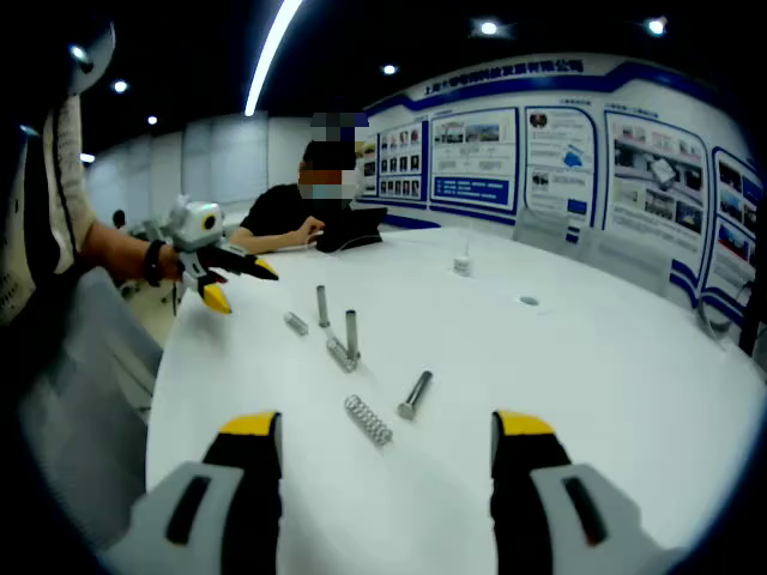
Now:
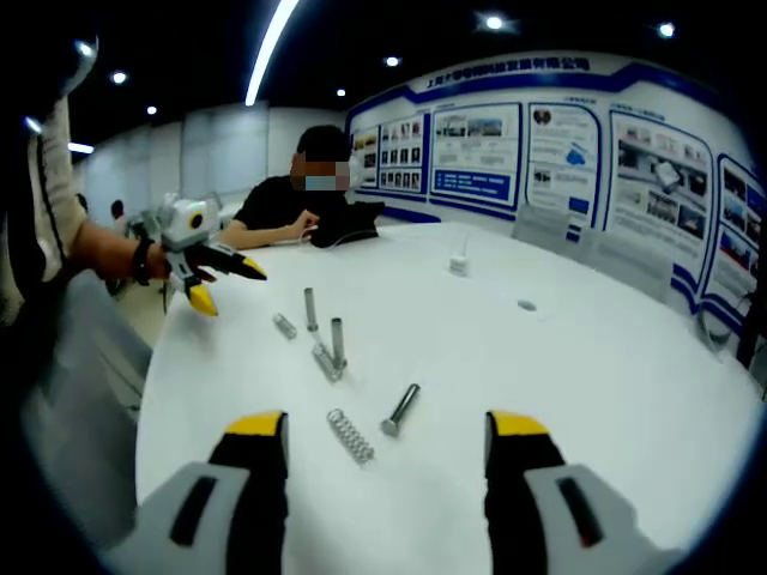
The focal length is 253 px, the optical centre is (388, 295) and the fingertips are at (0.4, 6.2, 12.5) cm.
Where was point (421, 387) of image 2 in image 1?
[434, 374]
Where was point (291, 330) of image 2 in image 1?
[303, 327]
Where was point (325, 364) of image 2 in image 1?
[339, 356]
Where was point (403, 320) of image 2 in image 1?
[411, 316]
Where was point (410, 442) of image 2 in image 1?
[424, 428]
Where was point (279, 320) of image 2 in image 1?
[291, 318]
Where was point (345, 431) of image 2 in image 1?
[363, 417]
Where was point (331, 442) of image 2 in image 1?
[347, 428]
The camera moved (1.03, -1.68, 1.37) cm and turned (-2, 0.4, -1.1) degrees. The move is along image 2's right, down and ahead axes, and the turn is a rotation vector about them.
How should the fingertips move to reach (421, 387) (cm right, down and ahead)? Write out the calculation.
Match in image 1: (434, 374)
Lens distortion: small
With the camera's turn undone = (434, 374) rotated by (2, -0.4, 1.1) degrees = (430, 365)
Parallax in y = 365 - 387 = -22 px
Pixels from centre = 365 - 295 = 70 px
Depth = (focal length × move down - pixels from centre × move ahead) / parallax = (253 × (-1.68) - 70 × 1.37) / (-22) = (-425.04 - 95.9) / (-22) = -520.94 / (-22) = 23.7 cm
Right of the camera ≈ 3.3 cm
Down from the camera ≈ 9.1 cm
Offset = (right, down, depth) - fingertips = (3.3, 9.1, 23.7) - (0.4, 6.2, 12.5) = (2.9, 2.9, 11.2) cm
Between the fingers? no
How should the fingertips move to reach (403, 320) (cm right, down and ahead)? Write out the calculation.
Match in image 1: (411, 316)
Lens distortion: small
With the camera's turn undone = (411, 316) rotated by (2, -0.4, 1.1) degrees = (409, 308)
Parallax in y = 308 - 320 = -12 px
Pixels from centre = 308 - 295 = 13 px
Depth = (focal length × move down - pixels from centre × move ahead) / parallax = (253 × (-1.68) - 13 × 1.37) / (-12) = (-425.04 - 17.81) / (-12) = -442.85 / (-12) = 36.9 cm
Right of the camera = (x - centre x) × depth / focal length = (403 - 388) × 36.9 / 253 = 2.2 cm
Down from the camera = (y - centre y) × depth / focal length = (320 - 295) × 36.9 / 253 = 3.6 cm
Offset = (right, down, depth) - fingertips = (2.2, 3.6, 36.9) - (0.4, 6.2, 12.5) = (1.8, -2.6, 24.4) cm
Between the fingers? no
